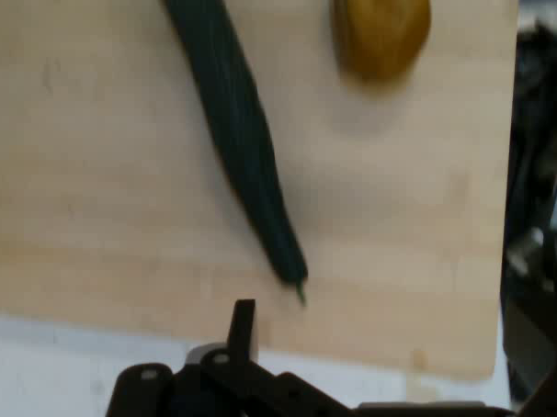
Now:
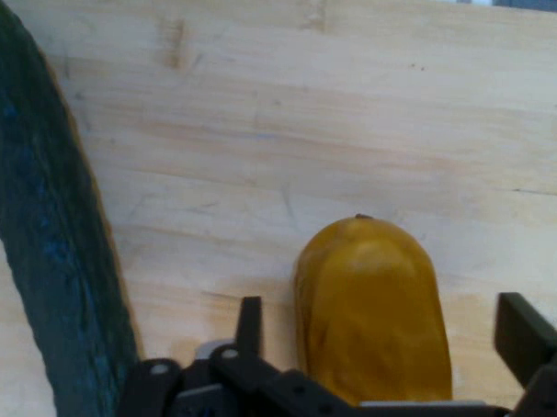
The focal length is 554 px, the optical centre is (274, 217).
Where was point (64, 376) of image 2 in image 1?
[199, 43]
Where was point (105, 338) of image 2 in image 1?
[222, 23]
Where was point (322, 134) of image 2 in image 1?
out of view
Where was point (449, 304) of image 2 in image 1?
[435, 13]
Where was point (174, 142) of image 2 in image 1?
out of view
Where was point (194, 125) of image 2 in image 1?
out of view
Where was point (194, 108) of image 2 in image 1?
out of view
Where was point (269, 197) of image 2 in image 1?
out of view
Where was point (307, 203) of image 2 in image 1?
out of view
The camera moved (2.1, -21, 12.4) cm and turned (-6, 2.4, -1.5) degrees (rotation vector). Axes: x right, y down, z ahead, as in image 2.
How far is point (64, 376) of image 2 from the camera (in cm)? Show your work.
Same point in image 1: (199, 43)
Lens distortion: small
Corrected for the turn = (199, 43) rotated by (6, -2.4, 1.5) degrees = (177, -27)
Parallax in y = -27 - 376 = -403 px
Pixels from centre = -27 - 217 = -244 px
Depth = (focal length × move down - pixels from centre × move ahead) / parallax = (554 × (-21) - (-244) × 12.4) / (-403) = (-11634 - (-3025.6)) / (-403) = -8608.4 / (-403) = 21.4 cm
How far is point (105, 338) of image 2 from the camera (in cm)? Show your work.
Same point in image 1: (222, 23)
Lens distortion: small
Corrected for the turn = (222, 23) rotated by (6, -2.4, 1.5) degrees = (202, -48)
Parallax in y = -48 - 338 = -386 px
Pixels from centre = -48 - 217 = -265 px
Depth = (focal length × move down - pixels from centre × move ahead) / parallax = (554 × (-21) - (-265) × 12.4) / (-386) = (-11634 - (-3286)) / (-386) = -8348 / (-386) = 21.6 cm
